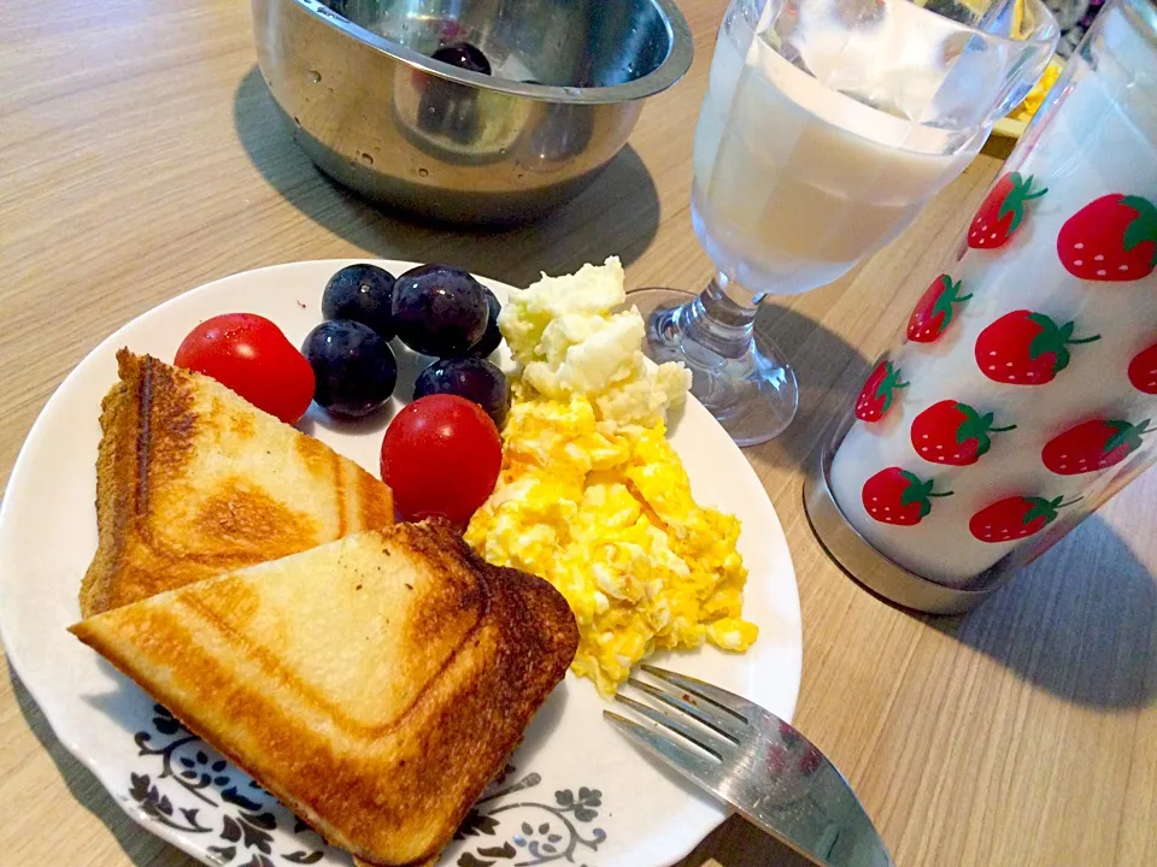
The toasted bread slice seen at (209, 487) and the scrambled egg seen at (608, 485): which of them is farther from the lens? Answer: The scrambled egg.
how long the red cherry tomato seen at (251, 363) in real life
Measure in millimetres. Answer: 38 mm.
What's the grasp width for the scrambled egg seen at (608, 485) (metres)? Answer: 0.064 m.
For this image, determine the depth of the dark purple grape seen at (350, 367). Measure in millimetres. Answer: 294 mm.
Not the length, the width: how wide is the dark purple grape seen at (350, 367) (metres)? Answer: 0.025 m.
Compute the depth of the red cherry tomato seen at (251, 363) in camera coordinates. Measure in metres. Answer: 0.283 m.
